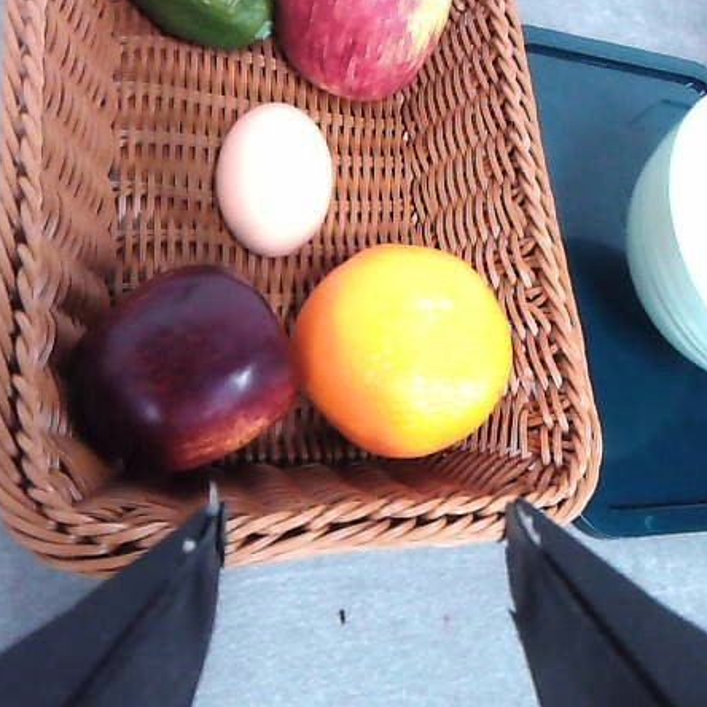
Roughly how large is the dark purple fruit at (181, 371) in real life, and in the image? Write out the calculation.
True size ≈ 6.5 cm
Edges: (91, 432), (271, 312)
Size in pixels = √((271 - 91)² + (432 - 312)²) = 216 px
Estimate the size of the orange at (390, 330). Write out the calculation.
True size ≈ 7.4 cm
Edges: (341, 265), (468, 434)
Size in pixels = √((468 - 341)² + (434 - 265)²) = 211 px
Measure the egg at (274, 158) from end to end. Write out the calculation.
True size ≈ 5.7 cm
Edges: (274, 104), (274, 255)
Size in pixels = 255 - 104 = 151 px
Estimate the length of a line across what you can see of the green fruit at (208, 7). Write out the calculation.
True size ≈ 5.4 cm
Edges: (139, 7), (269, 7)
Size in pixels = 269 - 139 = 130 px
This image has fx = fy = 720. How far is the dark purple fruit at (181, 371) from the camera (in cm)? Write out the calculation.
Depth = focal length · true size / size in pixels = 720 · 6.5 / 216 = 21.7 cm
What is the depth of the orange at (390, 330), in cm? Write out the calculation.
Depth = focal length · true size / size in pixels = 720 · 7.4 / 211 = 25.3 cm
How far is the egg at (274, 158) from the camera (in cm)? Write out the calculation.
Depth = focal length · true size / size in pixels = 720 · 5.7 / 151 = 27.2 cm
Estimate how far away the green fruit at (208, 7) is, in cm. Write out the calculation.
Depth = focal length · true size / size in pixels = 720 · 5.4 / 130 = 29.9 cm
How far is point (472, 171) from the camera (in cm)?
31.0
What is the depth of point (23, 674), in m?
0.077
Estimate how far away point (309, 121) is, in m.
0.280
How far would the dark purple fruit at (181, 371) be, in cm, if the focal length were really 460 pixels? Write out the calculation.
Depth = focal length · true size / size in pixels = 460 · 6.5 / 216 = 13.8 cm
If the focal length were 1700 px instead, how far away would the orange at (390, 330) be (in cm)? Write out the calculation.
Depth = focal length · true size / size in pixels = 1700 · 7.4 / 211 = 59.6 cm
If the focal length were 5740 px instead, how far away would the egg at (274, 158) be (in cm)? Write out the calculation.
Depth = focal length · true size / size in pixels = 5740 · 5.7 / 151 = 216.7 cm
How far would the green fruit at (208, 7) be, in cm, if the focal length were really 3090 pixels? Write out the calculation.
Depth = focal length · true size / size in pixels = 3090 · 5.4 / 130 = 128.4 cm
